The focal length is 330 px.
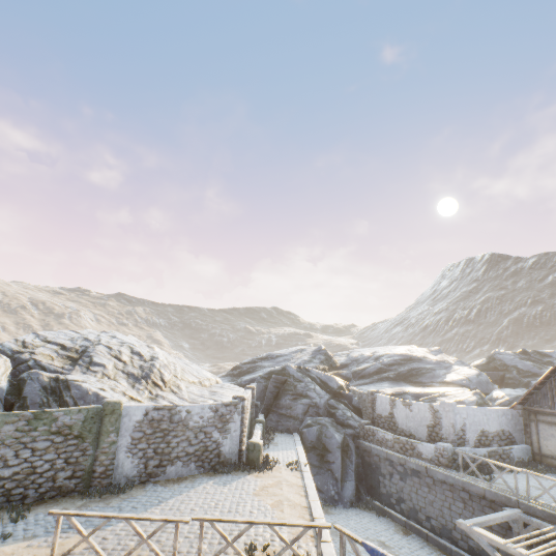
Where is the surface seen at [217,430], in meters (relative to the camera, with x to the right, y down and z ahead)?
(-2.81, 7.25, 15.54)

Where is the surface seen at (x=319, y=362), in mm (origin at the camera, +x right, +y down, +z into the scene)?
(4130, 8615, 32662)

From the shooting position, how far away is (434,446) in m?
17.2

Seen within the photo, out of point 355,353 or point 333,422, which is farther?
point 355,353

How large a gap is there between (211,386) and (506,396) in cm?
2543

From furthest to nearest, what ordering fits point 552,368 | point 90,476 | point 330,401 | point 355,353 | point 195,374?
point 355,353 → point 195,374 → point 330,401 → point 552,368 → point 90,476

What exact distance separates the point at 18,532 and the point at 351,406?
20.6 metres

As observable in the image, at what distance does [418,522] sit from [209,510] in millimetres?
12110

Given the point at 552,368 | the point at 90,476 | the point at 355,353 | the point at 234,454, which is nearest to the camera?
the point at 90,476

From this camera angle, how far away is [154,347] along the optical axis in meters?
26.9

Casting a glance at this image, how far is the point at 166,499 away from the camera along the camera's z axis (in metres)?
12.0

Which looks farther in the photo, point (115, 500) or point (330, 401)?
point (330, 401)

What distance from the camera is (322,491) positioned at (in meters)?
20.1

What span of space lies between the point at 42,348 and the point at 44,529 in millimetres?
12941

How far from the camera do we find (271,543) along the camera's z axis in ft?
30.9

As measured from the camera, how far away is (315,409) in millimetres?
23748

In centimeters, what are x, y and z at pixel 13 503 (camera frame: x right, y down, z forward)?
(-848, 732, 1070)

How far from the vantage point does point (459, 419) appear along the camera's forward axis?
59.0ft

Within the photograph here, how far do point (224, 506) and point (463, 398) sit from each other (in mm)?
18535

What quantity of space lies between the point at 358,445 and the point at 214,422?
37.7ft

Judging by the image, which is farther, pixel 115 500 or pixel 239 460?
pixel 239 460

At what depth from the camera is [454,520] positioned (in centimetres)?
1539

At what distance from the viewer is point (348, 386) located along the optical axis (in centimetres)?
2755
